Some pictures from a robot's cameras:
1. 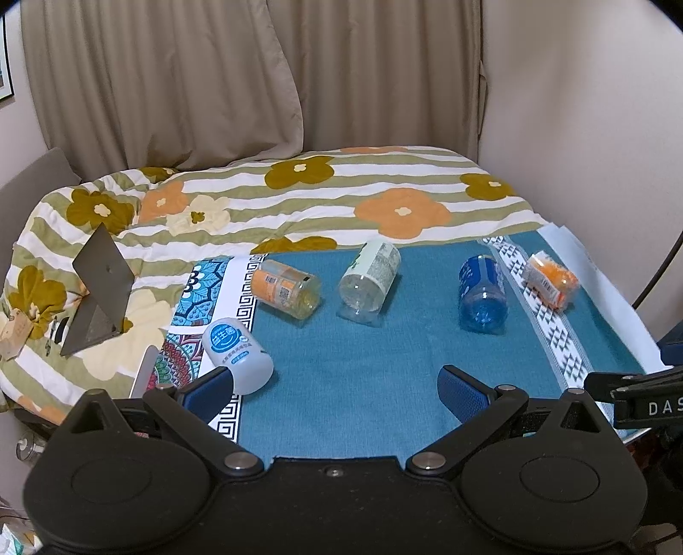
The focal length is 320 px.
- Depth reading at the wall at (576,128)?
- 26.8 inches
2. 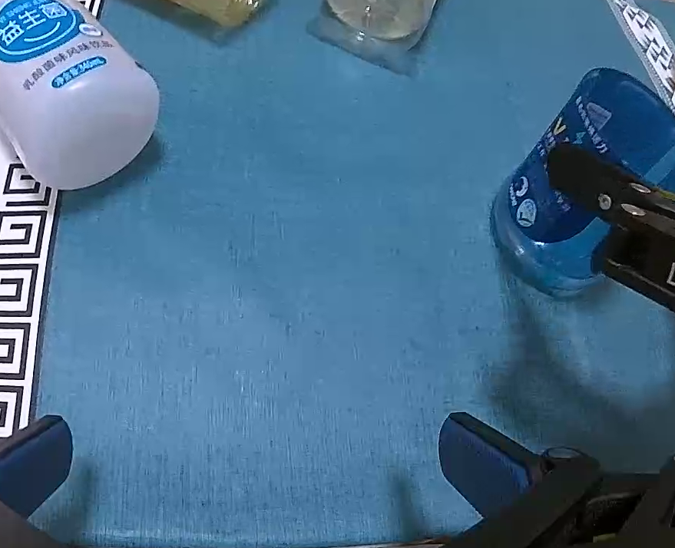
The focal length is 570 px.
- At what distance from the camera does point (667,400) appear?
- 10.1 inches
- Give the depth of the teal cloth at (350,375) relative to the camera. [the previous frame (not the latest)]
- 14.4 inches
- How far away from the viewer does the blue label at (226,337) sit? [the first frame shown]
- 13.4 inches
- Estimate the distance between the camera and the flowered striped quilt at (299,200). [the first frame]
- 40.5 inches
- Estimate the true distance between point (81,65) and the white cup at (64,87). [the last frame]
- 0.5 inches
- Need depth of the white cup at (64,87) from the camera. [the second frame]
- 7.2 inches
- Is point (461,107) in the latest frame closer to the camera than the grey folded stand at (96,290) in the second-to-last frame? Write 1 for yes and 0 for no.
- 1
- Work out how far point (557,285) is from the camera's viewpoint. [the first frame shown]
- 14.8 inches
